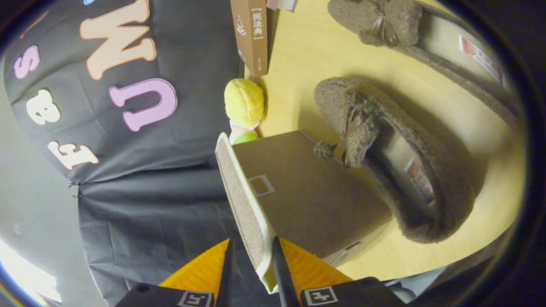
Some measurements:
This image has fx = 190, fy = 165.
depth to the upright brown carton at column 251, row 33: 0.354 m
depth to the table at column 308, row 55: 0.306 m
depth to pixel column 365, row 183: 0.247 m
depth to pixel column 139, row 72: 0.621 m
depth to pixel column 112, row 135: 0.804 m
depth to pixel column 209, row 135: 1.101 m
